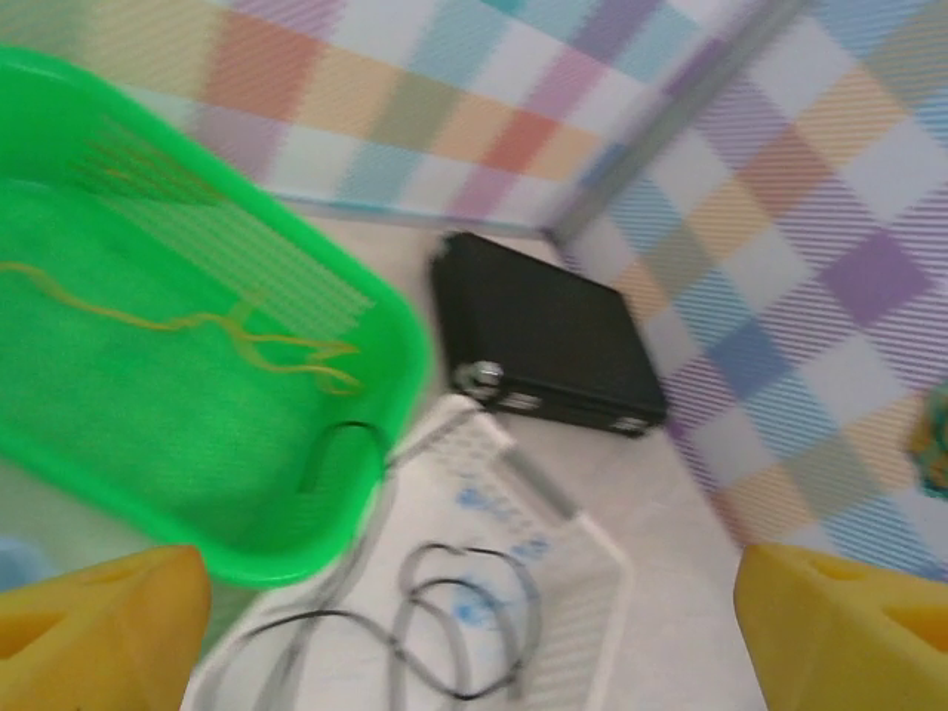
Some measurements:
(1) How far apart are the fingertips and the white perforated basket at (x=468, y=492) in cm? A rough figure will do. Digits only.
Solution: 43
